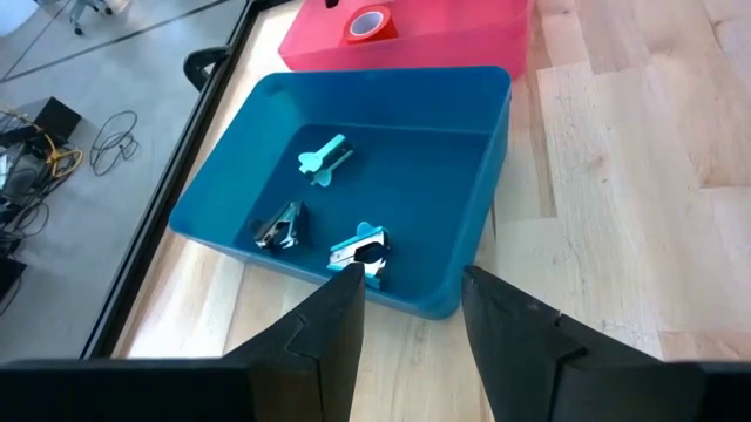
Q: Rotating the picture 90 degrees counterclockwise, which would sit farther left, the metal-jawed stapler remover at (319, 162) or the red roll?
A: the red roll
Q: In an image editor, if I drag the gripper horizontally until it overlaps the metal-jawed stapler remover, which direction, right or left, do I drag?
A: left
